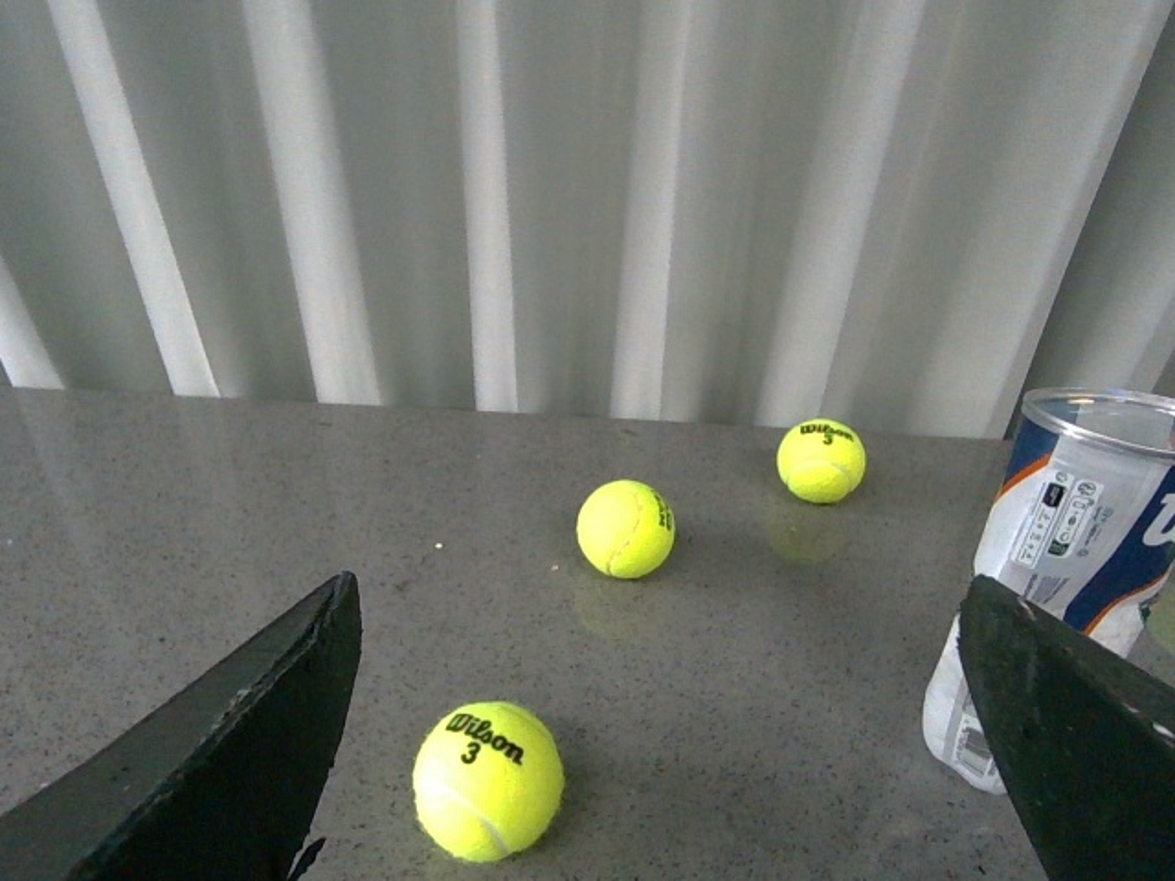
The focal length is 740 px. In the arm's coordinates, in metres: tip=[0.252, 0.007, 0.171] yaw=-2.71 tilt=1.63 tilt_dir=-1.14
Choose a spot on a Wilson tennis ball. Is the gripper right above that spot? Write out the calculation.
Wilson tennis ball: at (487, 779)
Spot straight below the gripper: below the picture
Error right in the picture: about -0.046 m
Error up in the picture: about 0.135 m
Picture right, in the arm's axes = (cos(yaw), sin(yaw)) = (cos(-2.71), sin(-2.71)) = (-0.908, -0.418)
Picture up, in the arm's axes = (-sin(yaw), cos(yaw)) = (0.418, -0.908)
Move = error right * picture right + error up * picture up = -0.046 * (-0.908, -0.418) + 0.135 * (0.418, -0.908) = (0.098, -0.103) m
Goal = tip + move = (0.252, 0.007) + (0.098, -0.103) = (0.350, -0.096) m
Distance to move = sqrt(0.098^2 + (-0.103)^2) = 0.142 m
Lined up (within 0.02 m)? 0.142 >= 0.02, so no
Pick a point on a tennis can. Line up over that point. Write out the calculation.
Tennis can: at (1065, 549)
Spot straight below the gripper: below the picture
Error right in the picture: about 0.197 m
Error up in the picture: about 0.175 m
Picture right, in the arm's axes = (cos(yaw), sin(yaw)) = (cos(-2.71), sin(-2.71)) = (-0.908, -0.418)
Picture up, in the arm's axes = (-sin(yaw), cos(yaw)) = (0.418, -0.908)
Move = error right * picture right + error up * picture up = 0.197 * (-0.908, -0.418) + 0.175 * (0.418, -0.908) = (-0.106, -0.241) m
Goal = tip + move = (0.252, 0.007) + (-0.106, -0.241) = (0.146, -0.234) m
Distance to move = sqrt((-0.106)^2 + (-0.241)^2) = 0.263 m
Lined up already (within 0.02 m)? 0.263 >= 0.02, so no
